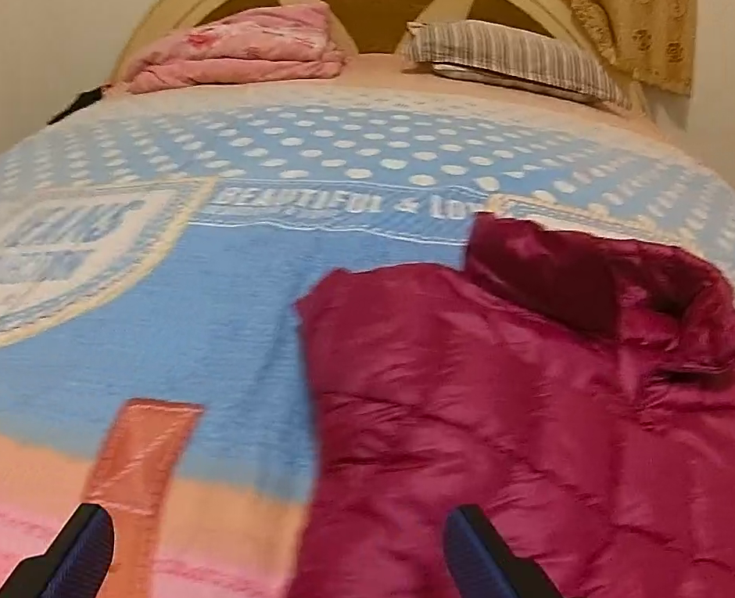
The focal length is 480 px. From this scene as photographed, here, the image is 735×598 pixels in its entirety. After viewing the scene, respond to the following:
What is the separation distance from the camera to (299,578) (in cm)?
14.8

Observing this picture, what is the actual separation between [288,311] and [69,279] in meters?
0.196

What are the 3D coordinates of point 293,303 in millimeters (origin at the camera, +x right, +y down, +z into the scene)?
(-50, 3, 323)

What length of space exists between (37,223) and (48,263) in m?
0.121

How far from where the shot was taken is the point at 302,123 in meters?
0.720

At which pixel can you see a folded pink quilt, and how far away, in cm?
[249,47], 106.8 cm

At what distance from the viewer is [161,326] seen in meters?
0.297

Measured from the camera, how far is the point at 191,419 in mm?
239

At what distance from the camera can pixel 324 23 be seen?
1.308 m

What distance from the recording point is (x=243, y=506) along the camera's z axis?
0.200m

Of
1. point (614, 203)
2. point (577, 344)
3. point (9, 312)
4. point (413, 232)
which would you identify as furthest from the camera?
point (614, 203)

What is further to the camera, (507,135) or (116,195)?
(507,135)

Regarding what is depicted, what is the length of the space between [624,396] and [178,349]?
277mm

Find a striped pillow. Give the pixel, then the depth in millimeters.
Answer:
[514,55], 1143 millimeters

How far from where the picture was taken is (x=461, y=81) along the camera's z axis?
1.185 m

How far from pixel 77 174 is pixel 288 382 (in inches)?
20.53

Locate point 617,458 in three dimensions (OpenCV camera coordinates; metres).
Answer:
(0.129, 0.072, 0.209)

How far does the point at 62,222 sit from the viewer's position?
17.23 inches

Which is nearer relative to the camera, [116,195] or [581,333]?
[581,333]
